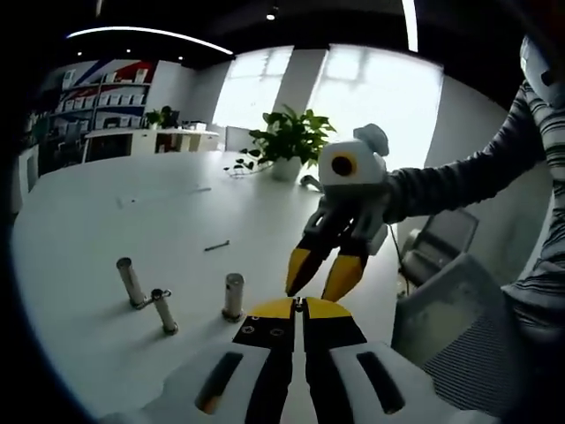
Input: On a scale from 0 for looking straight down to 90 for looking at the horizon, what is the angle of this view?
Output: 67°
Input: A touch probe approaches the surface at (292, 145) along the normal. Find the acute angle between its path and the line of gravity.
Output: 63°
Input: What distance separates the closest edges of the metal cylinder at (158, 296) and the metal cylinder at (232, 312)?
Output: 5.7 cm
